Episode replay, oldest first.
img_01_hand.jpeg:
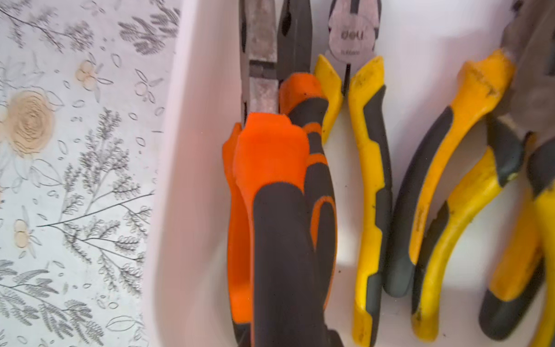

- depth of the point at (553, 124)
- approximately 10.5 cm
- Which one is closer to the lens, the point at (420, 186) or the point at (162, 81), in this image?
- the point at (420, 186)
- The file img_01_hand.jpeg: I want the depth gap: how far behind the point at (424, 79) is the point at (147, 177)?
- approximately 5.0 cm
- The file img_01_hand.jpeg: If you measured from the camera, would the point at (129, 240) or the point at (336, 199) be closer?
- the point at (336, 199)
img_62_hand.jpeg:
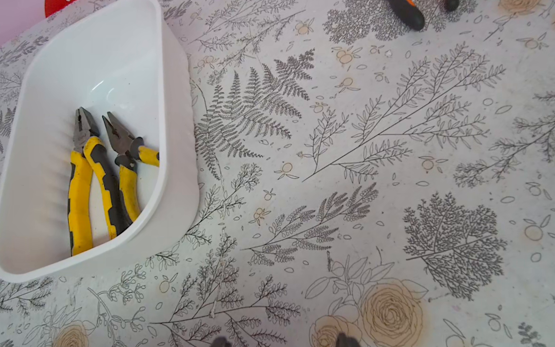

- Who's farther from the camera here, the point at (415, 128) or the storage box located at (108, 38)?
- the storage box located at (108, 38)
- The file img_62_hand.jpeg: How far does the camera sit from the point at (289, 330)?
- approximately 21.3 cm
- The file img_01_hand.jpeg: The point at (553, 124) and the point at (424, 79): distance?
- approximately 5.2 cm
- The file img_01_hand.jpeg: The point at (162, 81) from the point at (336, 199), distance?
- approximately 11.7 cm
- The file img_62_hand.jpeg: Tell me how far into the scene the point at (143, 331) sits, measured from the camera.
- approximately 25.3 cm
